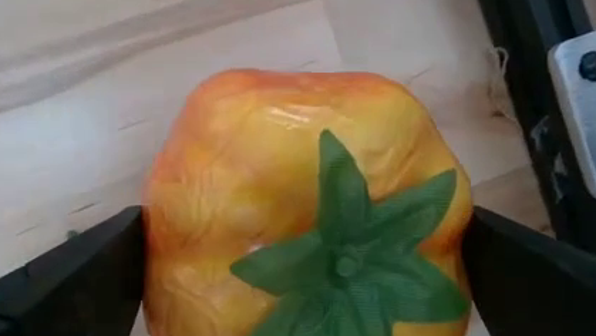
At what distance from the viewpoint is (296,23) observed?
0.482 feet

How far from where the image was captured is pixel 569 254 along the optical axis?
0.083 meters

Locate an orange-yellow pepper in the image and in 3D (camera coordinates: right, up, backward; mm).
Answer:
[306, 232], at (1, -12, -89)

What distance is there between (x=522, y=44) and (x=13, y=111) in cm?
15.7

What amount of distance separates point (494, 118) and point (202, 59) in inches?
3.93

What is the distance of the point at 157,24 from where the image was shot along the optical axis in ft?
0.451

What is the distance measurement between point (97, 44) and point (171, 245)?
0.251 ft

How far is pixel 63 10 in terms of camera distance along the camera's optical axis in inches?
5.16

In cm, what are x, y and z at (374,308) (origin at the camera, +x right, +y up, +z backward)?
(1.4, -2.6, -9.0)

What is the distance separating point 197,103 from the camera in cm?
9.7

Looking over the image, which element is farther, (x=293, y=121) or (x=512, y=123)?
(x=512, y=123)

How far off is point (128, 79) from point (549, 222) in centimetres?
14.9

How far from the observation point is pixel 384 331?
9.0 cm

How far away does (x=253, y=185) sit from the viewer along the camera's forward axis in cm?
8.9

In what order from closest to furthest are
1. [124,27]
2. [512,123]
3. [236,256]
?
[236,256] < [124,27] < [512,123]

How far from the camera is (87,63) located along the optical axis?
0.133m

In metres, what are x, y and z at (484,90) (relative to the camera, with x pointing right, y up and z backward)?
(0.063, 0.026, -0.161)

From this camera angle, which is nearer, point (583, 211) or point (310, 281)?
point (310, 281)
